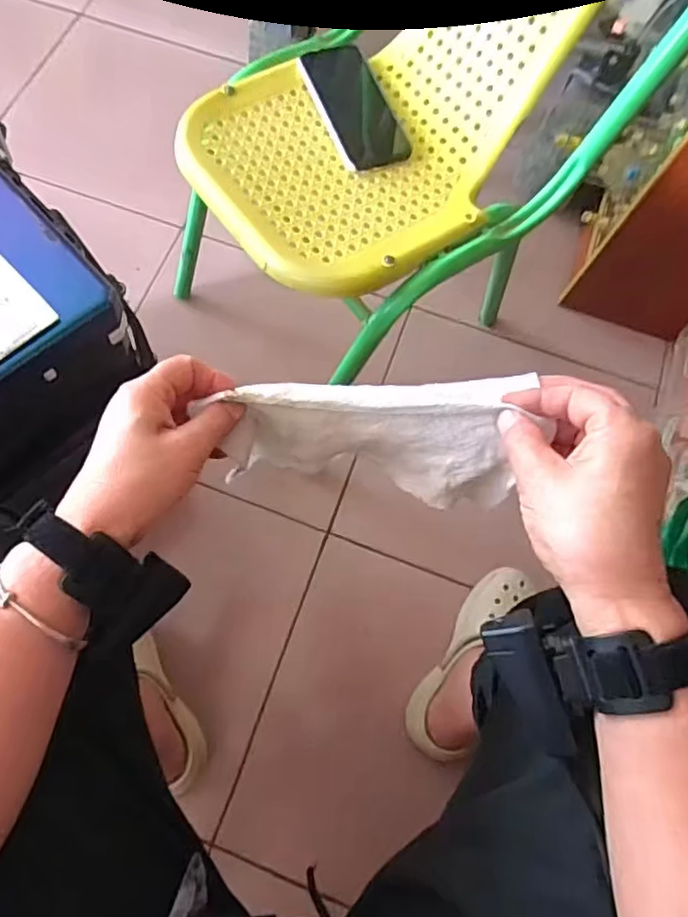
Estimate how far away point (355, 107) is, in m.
0.681
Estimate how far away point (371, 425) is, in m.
0.390
